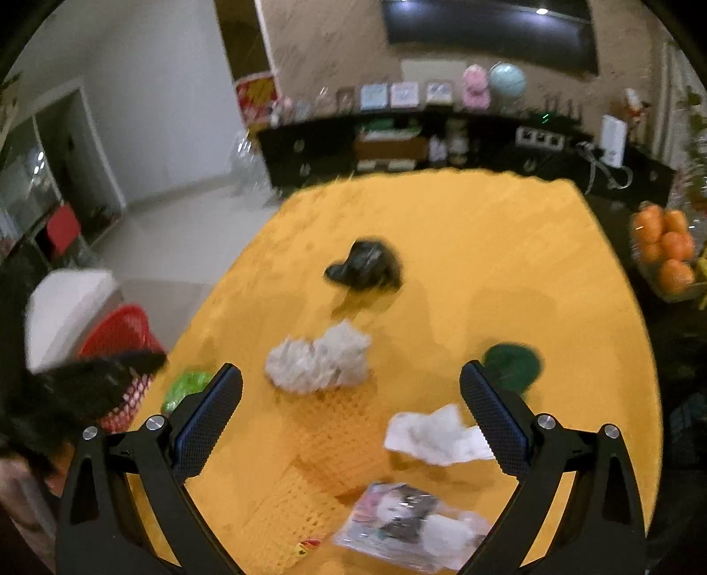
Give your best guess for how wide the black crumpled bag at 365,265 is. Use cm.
roughly 7.5 centimetres
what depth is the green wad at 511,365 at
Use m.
The green wad at 511,365 sits about 0.165 metres away.
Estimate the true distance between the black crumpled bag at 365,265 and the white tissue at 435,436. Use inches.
Best guess: 6.6 inches.
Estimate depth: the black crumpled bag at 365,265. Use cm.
Its depth is about 26.3 centimetres.
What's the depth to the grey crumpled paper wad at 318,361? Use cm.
19.0 centimetres, roughly.
